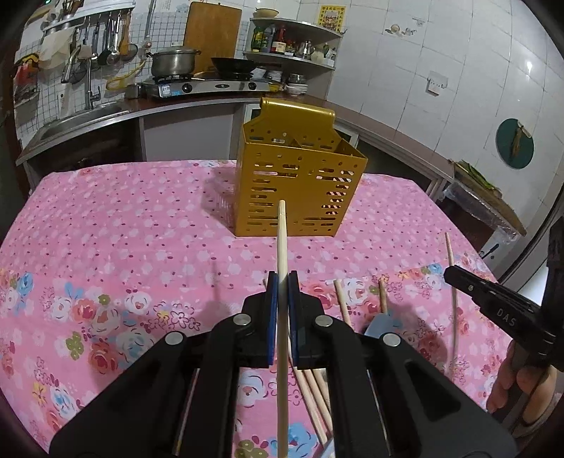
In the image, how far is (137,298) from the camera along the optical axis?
0.598 feet

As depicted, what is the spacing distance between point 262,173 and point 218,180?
0.16 meters

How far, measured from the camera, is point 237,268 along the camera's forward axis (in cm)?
24.6

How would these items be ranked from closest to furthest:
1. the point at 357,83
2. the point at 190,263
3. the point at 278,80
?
the point at 190,263
the point at 357,83
the point at 278,80

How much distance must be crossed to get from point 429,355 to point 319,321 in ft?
0.80

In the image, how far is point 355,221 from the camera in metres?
0.36

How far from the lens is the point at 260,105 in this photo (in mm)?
246

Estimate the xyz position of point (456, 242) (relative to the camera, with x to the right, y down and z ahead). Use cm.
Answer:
(41.6, 3.5, 39.8)

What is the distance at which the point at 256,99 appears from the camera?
108.0 centimetres

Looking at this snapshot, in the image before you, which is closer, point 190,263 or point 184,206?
point 190,263

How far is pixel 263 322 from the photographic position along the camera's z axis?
0.08 meters

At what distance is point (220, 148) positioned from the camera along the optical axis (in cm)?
122.1

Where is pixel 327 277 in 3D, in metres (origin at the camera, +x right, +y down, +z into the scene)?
(0.057, 0.059, 0.262)

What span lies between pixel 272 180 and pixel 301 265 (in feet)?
0.35

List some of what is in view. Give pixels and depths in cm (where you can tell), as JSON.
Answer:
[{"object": "sink", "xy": [81, 116]}, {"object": "pot", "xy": [174, 63], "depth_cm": 75.6}, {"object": "yellow slotted utensil holder", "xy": [300, 187], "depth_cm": 25.3}, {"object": "pink flowered cloth", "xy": [106, 229], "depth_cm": 23.2}, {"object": "pale blue spoon", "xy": [379, 323], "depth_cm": 21.9}, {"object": "wooden chopstick", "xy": [281, 240], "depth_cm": 13.6}]

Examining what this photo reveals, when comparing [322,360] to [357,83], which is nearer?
[322,360]

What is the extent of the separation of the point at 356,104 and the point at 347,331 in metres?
1.82

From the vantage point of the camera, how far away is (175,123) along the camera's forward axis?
2.899 ft
